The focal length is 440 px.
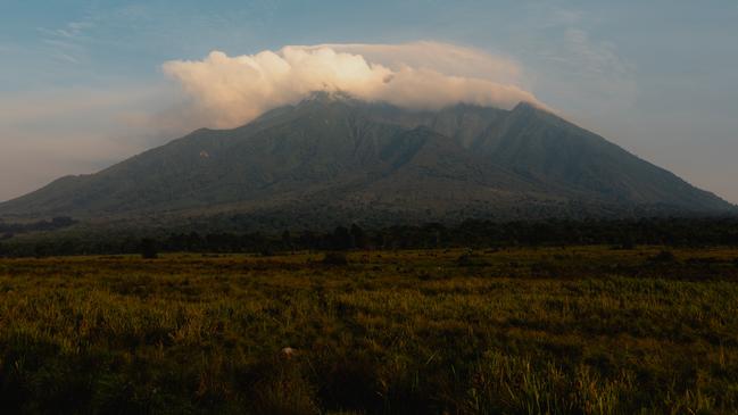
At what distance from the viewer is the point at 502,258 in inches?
1879

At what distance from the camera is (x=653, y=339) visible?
35.6 feet

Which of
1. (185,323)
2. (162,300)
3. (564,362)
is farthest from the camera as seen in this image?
(162,300)

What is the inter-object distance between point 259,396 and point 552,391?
3.86m

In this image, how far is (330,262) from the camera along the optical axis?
4691cm

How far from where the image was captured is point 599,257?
4681 cm

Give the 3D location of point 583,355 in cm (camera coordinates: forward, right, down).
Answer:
(869, 420, 289)

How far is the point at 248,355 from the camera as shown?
8688mm

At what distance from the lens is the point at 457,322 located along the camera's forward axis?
11.6 meters

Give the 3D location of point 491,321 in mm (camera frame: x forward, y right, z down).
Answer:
(12172, 3362, 3113)

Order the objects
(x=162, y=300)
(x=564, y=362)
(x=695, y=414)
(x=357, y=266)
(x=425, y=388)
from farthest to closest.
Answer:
(x=357, y=266) > (x=162, y=300) > (x=564, y=362) > (x=425, y=388) > (x=695, y=414)

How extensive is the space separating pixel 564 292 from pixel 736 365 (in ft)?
35.0

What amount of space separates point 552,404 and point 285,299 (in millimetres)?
11831

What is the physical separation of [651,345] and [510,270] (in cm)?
2462

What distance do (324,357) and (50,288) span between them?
17.6m

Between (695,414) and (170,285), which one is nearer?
(695,414)

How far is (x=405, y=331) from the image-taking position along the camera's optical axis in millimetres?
10461

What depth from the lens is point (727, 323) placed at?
12555 millimetres

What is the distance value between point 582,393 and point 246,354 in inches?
247

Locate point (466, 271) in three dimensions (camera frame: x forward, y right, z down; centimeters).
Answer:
(3369, 741, 483)

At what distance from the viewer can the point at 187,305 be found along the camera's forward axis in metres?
14.0

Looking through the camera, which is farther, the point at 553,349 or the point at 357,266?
the point at 357,266

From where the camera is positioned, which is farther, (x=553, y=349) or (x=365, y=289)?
(x=365, y=289)
